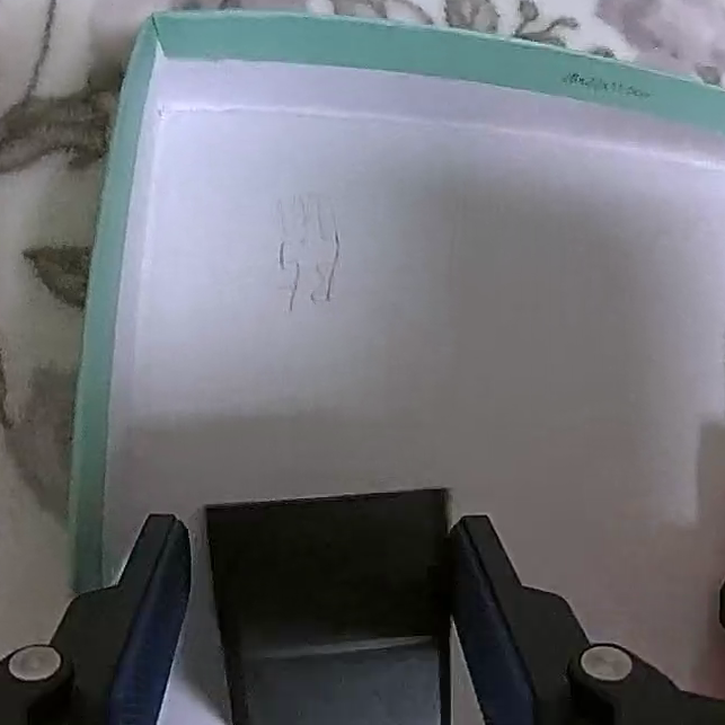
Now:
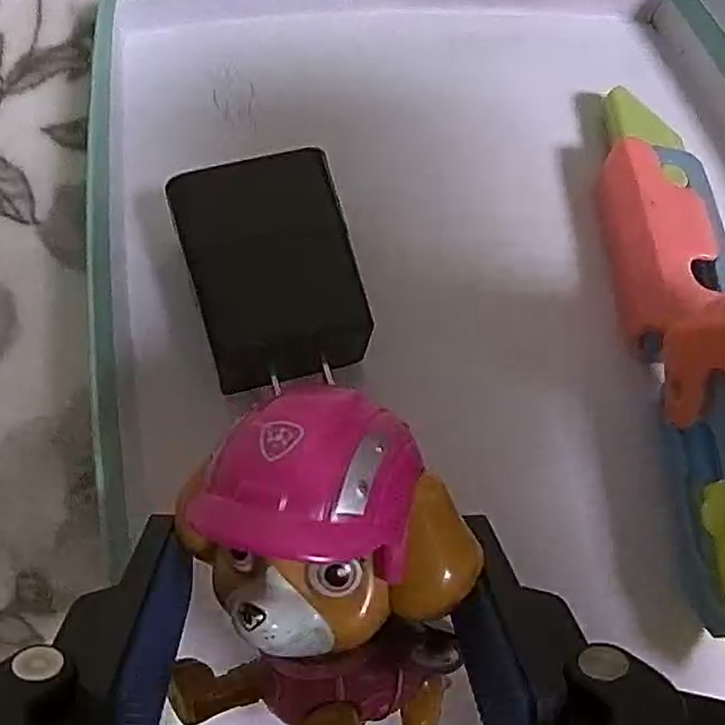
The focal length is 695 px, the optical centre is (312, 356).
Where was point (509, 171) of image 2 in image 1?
[651, 446]
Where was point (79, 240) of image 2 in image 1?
[62, 471]
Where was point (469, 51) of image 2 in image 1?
[638, 226]
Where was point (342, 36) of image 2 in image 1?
[476, 171]
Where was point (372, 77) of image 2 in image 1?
[508, 257]
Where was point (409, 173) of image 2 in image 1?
[530, 439]
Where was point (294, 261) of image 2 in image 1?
[363, 668]
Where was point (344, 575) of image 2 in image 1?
out of view
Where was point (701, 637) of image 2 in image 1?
out of view
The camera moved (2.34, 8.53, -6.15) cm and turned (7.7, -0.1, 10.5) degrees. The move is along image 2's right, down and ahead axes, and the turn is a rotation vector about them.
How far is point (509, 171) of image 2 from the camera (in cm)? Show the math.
Same point in image 1: (651, 446)
Lens distortion: too large to triangulate
Depth by eye ≈ 21.0 cm
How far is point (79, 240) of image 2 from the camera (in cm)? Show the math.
Same point in image 1: (62, 471)
Lens distortion: too large to triangulate
Depth by eye ≈ 19.5 cm
